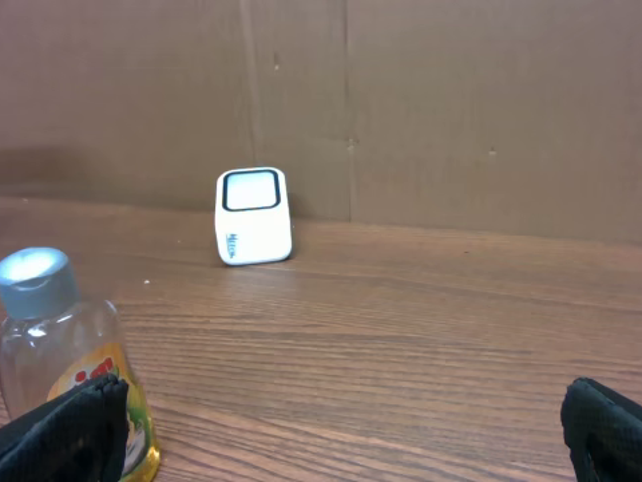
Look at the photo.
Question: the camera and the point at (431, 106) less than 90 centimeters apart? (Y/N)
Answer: Y.

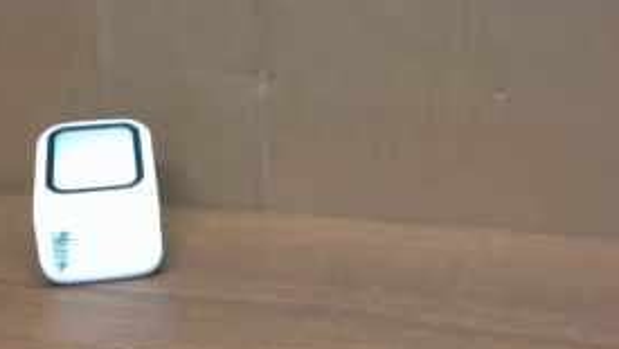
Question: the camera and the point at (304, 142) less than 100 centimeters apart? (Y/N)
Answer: Y.

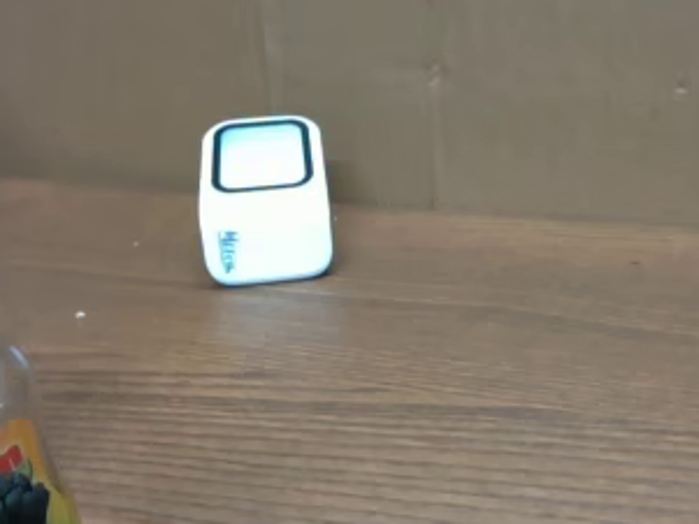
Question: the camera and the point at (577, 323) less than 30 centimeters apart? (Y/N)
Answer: N.

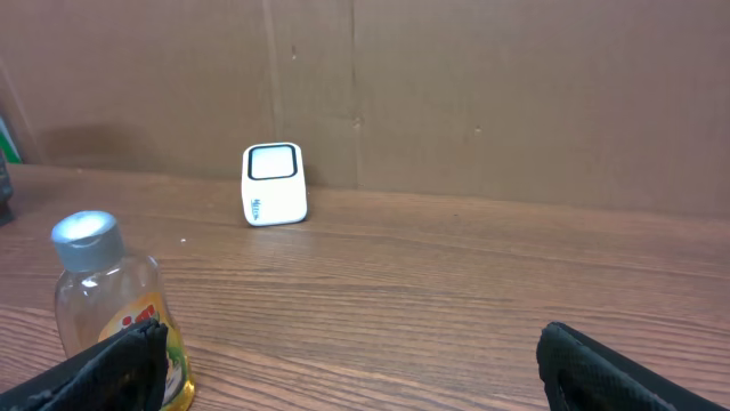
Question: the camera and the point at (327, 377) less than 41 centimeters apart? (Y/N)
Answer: Y.

